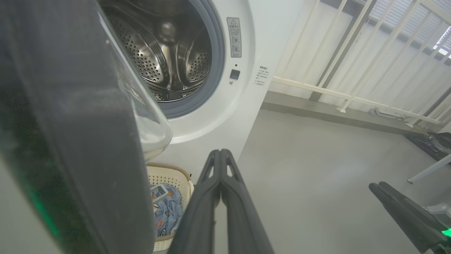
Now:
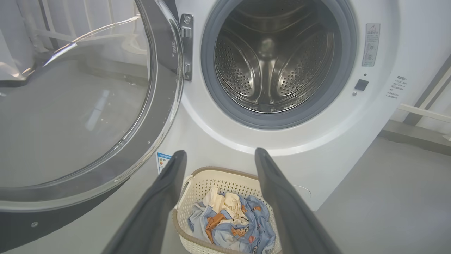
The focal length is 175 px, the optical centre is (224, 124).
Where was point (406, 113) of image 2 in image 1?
[310, 91]
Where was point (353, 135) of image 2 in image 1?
[237, 118]
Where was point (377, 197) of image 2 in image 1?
[280, 164]
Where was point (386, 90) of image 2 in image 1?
[253, 78]
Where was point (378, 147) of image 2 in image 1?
[288, 122]
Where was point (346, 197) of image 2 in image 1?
[255, 168]
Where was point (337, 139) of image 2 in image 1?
[225, 122]
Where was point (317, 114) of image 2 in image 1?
[205, 102]
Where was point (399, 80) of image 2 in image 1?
[261, 69]
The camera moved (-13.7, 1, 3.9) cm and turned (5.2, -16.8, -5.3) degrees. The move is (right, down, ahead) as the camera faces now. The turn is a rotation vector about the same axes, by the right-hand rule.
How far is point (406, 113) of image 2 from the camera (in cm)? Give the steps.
In image 1: (310, 91)
Lens distortion: too large to triangulate
Estimated depth ~ 126.0 cm
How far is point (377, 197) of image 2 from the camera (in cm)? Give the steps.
In image 1: (280, 164)
Lens distortion: too large to triangulate
Estimated depth ~ 70.3 cm
